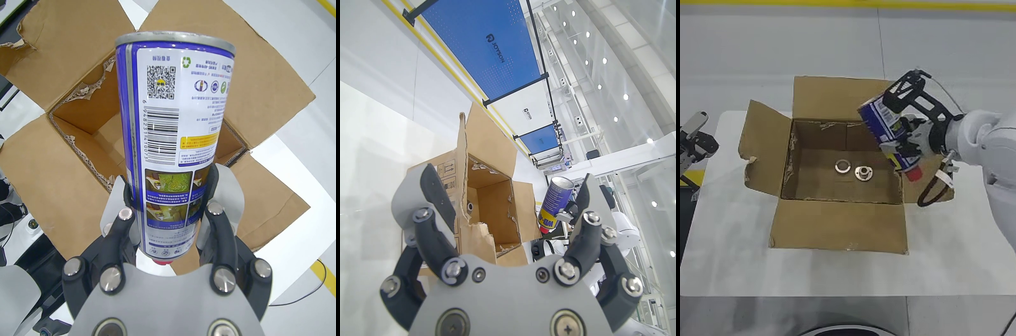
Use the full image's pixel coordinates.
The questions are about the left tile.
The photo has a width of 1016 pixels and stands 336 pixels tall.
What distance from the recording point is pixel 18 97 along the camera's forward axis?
1.548 feet

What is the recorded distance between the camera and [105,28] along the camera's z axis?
0.271 metres

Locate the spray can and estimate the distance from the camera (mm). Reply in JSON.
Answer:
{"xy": [174, 120], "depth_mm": 74}

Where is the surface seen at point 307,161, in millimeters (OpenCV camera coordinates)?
(943, -38, 956)

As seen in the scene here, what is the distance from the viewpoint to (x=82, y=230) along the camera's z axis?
0.267 m

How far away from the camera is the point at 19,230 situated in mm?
494

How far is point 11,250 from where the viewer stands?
1.602ft

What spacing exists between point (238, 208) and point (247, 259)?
2.7cm

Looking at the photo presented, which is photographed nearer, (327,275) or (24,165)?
(24,165)

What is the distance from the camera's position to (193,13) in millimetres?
247

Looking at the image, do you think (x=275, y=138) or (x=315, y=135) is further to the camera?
(x=315, y=135)

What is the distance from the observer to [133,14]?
0.476 m

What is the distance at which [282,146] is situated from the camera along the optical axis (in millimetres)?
418

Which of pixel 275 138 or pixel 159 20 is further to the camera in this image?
pixel 275 138

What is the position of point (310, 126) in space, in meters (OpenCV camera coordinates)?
(1.020, -0.289, 0.999)

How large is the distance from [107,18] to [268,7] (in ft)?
5.231

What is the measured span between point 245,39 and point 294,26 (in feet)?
4.983

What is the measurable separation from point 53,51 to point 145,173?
33.1cm
